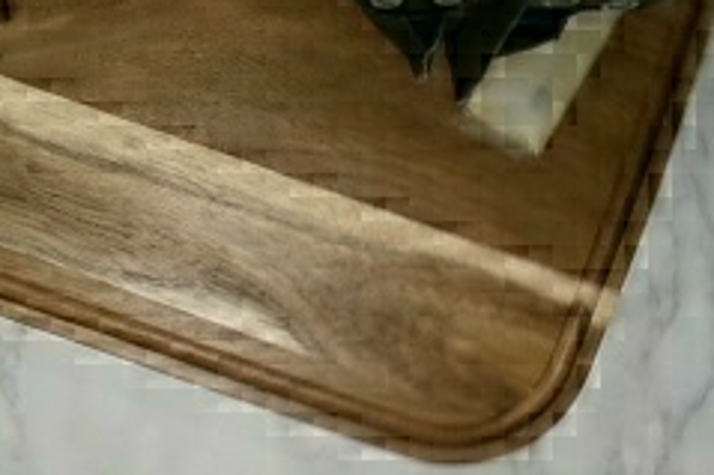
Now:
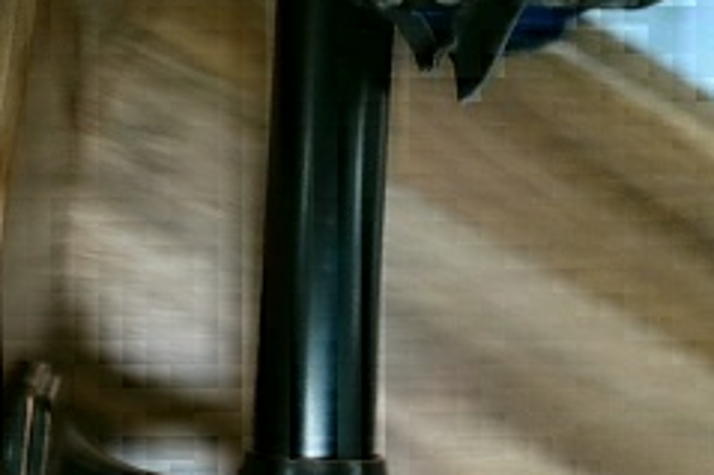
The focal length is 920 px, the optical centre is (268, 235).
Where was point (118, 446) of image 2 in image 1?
out of view
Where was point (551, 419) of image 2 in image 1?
out of view
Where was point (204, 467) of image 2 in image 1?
out of view
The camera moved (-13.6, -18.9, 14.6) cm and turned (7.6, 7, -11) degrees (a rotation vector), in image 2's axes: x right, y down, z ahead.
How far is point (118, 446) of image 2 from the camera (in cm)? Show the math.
Same point in image 1: out of view, so can't triangulate
Depth by eye ~ 21.6 cm
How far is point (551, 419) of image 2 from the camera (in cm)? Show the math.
Same point in image 1: out of view, so can't triangulate
Depth by eye ~ 23.2 cm
